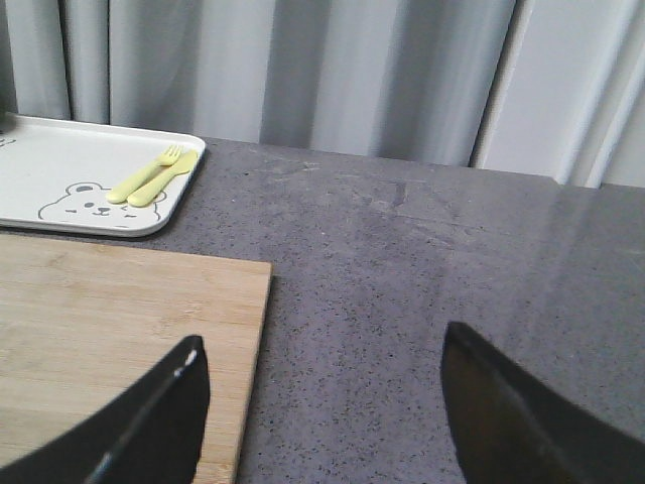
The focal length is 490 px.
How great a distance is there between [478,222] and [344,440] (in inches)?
14.35

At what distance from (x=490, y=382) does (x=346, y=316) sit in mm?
331

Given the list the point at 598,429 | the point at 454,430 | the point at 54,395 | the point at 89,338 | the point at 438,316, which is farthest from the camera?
the point at 438,316

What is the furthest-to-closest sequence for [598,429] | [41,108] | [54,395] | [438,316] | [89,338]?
1. [41,108]
2. [438,316]
3. [89,338]
4. [54,395]
5. [598,429]

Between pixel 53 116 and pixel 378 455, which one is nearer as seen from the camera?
pixel 378 455

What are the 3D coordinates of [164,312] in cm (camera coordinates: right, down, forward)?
(-11.4, 6.0, 36.9)

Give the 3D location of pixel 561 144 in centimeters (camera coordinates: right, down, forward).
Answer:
(35.5, -12.5, 73.1)

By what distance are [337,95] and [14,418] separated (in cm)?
57.8

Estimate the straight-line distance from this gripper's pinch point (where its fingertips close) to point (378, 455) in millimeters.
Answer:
219

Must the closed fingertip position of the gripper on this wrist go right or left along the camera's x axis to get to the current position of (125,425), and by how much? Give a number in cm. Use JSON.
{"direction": "left", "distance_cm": 3.3}

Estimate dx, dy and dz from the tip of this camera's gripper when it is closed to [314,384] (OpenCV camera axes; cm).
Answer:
(-0.6, 7.6, 23.1)

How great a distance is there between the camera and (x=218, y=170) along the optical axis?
63.6cm

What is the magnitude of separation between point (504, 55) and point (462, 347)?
695 mm

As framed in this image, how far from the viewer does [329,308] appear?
422 mm

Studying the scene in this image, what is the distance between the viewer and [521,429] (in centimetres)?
7.6

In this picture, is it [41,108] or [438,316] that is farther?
[41,108]

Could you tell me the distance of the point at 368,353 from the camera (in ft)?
1.248

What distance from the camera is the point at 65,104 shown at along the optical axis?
2.398 feet

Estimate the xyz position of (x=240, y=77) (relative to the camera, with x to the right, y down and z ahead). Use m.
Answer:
(-0.115, -0.223, 0.724)

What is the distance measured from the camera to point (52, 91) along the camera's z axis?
712mm

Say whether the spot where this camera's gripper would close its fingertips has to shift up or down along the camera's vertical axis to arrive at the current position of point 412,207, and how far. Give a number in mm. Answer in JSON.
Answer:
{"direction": "up", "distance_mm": 61}

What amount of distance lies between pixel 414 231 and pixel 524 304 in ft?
0.474

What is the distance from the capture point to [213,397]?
0.307 meters

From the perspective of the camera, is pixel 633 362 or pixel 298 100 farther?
pixel 298 100

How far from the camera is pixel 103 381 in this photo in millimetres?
308

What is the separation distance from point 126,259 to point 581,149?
24.97 inches

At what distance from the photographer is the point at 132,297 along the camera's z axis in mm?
378
